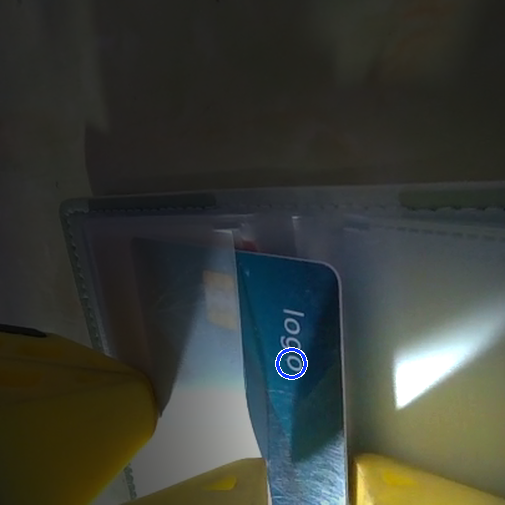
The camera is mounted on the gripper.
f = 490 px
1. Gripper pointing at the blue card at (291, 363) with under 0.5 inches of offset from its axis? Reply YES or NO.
NO
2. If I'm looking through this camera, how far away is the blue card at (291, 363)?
3.3 inches
